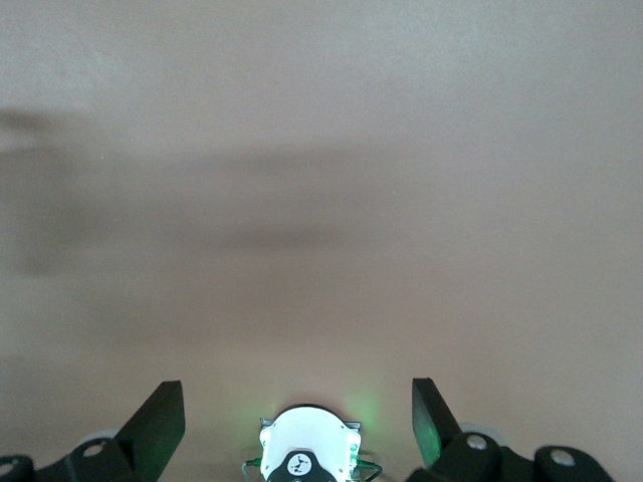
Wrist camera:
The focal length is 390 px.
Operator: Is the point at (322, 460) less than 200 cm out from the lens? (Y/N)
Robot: Y
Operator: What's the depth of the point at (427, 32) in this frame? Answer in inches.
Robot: That's 18.6 in.
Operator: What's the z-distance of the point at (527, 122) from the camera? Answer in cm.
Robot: The point at (527, 122) sits about 49.9 cm away.
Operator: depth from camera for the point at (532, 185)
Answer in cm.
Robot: It's about 52.9 cm away.
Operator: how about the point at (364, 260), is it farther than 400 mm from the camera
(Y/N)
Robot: Y
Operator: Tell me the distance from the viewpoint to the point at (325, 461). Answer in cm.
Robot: Around 63.0 cm.
